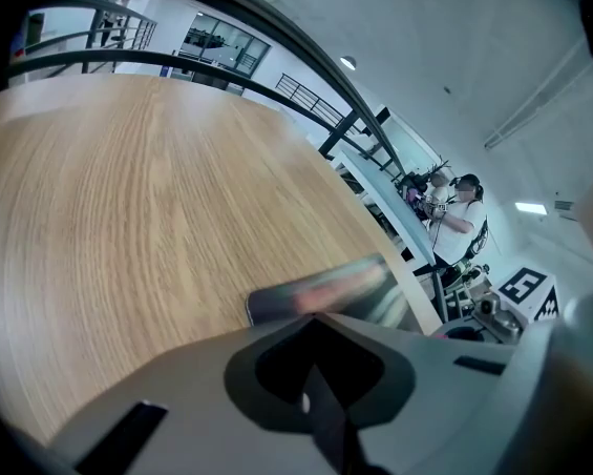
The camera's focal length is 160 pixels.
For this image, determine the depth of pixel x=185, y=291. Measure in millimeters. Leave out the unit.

78

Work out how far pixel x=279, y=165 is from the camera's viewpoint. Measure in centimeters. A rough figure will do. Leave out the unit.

22

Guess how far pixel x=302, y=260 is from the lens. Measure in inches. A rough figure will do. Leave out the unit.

6

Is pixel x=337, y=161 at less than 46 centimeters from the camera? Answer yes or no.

No.

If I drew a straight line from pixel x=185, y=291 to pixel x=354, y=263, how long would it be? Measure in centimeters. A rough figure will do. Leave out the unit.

17

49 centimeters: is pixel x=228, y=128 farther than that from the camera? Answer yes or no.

No.

